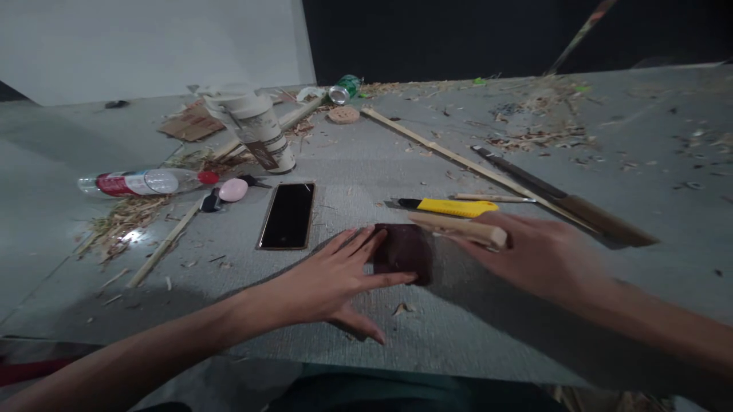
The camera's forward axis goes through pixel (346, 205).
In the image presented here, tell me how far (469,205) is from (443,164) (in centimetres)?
14.0

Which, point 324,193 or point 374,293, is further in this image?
point 324,193

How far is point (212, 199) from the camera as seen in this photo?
34.1 cm

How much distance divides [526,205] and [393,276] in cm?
27.9

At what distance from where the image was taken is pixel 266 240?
0.292 metres

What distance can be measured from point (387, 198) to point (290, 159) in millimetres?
221

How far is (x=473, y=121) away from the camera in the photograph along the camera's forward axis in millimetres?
453

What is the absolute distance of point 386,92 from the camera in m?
0.574

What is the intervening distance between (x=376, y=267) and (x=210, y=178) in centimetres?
37.4

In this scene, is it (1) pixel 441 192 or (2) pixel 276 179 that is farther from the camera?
(2) pixel 276 179

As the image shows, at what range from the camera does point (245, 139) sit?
10.58 inches

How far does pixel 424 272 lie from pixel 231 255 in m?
0.293

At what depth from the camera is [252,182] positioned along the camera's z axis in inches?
14.83

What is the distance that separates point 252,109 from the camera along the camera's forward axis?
0.782ft

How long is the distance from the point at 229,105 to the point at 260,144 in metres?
0.073

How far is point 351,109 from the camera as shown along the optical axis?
1.661 feet

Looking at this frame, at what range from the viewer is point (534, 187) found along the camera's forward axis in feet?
1.048

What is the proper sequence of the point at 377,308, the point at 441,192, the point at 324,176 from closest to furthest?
1. the point at 377,308
2. the point at 441,192
3. the point at 324,176

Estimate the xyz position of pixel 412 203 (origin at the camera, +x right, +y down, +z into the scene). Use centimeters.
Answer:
(11.3, -0.5, 30.7)

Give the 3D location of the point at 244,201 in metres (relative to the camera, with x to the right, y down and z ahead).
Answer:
(-0.197, -0.012, 0.351)

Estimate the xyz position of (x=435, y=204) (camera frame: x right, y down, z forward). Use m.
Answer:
(0.146, -0.003, 0.295)

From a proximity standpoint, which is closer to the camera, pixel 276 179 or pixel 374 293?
pixel 374 293

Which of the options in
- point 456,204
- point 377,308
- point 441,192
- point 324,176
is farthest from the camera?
point 324,176
